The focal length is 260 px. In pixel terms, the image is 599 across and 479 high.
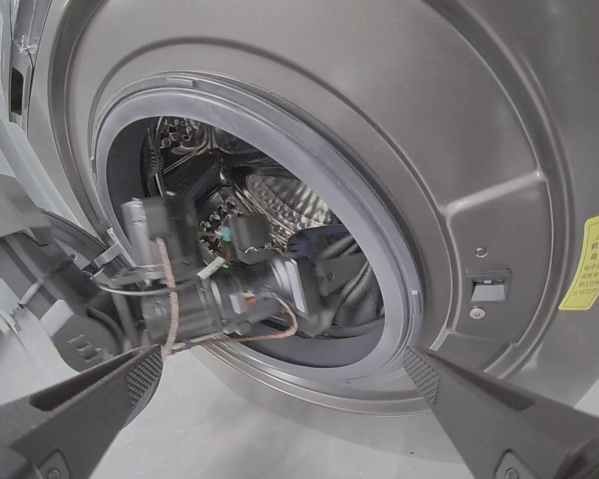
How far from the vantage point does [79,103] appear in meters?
0.16

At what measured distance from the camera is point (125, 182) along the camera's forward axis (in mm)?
234

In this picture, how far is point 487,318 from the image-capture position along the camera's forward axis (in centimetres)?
12.5

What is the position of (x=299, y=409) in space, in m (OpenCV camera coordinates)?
(0.004, 0.284, 0.396)

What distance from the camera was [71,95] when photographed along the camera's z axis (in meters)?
0.16

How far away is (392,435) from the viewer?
1.027 feet

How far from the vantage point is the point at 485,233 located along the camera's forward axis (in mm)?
99

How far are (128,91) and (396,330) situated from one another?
0.738 ft

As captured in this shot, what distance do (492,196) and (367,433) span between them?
1.334ft

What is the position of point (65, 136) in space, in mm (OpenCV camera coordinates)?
(-247, -106, 199)

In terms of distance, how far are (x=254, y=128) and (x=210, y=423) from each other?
720 mm

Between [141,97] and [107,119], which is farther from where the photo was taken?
[107,119]

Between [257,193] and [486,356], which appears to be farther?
[257,193]

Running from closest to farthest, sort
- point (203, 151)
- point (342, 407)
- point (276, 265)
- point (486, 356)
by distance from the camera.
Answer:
point (486, 356) → point (276, 265) → point (342, 407) → point (203, 151)

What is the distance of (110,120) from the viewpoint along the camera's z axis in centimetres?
14.5

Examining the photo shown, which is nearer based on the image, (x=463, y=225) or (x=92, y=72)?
(x=463, y=225)

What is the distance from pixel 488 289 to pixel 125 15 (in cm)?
23.9

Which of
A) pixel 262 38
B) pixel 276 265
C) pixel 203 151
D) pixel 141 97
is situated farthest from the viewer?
pixel 203 151

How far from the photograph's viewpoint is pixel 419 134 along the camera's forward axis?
87mm

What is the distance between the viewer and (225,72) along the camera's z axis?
9.9 centimetres

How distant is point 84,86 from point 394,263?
25.3 cm

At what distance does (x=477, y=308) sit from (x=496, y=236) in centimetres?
4.9

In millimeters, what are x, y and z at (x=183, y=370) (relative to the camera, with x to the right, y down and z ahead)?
(-358, 426, 739)
